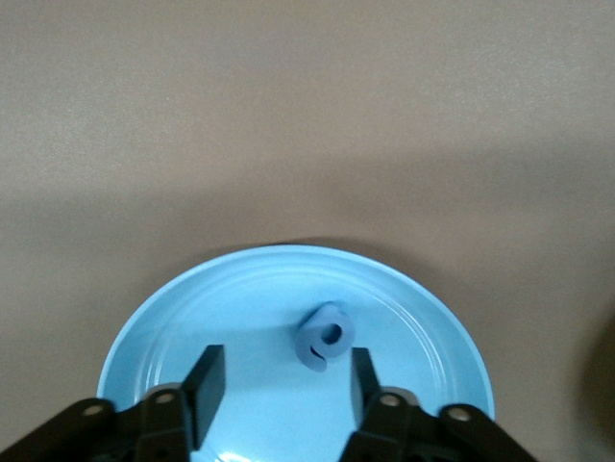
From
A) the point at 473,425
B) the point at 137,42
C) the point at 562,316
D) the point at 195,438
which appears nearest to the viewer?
the point at 473,425

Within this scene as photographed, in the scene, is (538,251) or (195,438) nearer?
(195,438)

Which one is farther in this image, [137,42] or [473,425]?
[137,42]

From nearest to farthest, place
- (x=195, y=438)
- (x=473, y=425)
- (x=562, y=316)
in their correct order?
1. (x=473, y=425)
2. (x=195, y=438)
3. (x=562, y=316)

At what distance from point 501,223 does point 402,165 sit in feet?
0.193

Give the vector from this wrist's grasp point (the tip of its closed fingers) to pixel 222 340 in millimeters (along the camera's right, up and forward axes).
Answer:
(-36, 7, 30)

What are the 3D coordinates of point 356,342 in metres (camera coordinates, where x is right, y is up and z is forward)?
(0.024, -0.056, 0.194)

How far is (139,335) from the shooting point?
18.0 cm

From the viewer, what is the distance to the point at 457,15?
166mm

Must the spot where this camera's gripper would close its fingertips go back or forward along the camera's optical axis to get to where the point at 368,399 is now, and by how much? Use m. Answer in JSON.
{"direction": "back", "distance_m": 0.044}

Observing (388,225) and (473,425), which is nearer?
(473,425)

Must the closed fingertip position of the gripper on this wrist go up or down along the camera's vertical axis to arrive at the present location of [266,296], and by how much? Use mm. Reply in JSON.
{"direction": "up", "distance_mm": 31}

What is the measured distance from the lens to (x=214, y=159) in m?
0.181

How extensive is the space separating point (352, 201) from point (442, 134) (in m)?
0.053

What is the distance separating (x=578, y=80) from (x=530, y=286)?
0.101 m

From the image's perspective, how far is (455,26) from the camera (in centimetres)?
16.7

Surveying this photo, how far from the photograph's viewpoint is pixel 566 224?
0.186m

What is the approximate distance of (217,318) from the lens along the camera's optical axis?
0.626 feet

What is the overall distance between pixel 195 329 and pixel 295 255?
0.227ft

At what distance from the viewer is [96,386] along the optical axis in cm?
21.0

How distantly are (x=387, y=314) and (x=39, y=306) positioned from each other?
0.186m

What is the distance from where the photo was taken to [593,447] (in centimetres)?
21.5

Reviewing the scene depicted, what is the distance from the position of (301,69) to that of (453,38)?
0.070 metres

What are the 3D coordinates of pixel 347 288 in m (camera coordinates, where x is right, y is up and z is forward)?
(0.018, -0.026, 0.184)

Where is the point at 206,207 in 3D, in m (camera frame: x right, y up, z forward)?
(-0.052, 0.014, 0.186)

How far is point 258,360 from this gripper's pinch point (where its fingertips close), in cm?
3.8

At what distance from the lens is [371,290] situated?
183 millimetres
